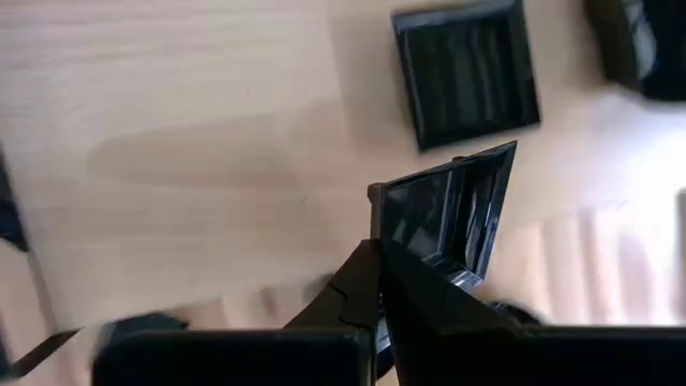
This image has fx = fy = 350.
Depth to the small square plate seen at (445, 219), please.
12 cm

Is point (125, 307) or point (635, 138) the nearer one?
point (125, 307)

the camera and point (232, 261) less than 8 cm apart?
no

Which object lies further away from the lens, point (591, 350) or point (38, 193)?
point (38, 193)

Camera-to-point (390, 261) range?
9 cm

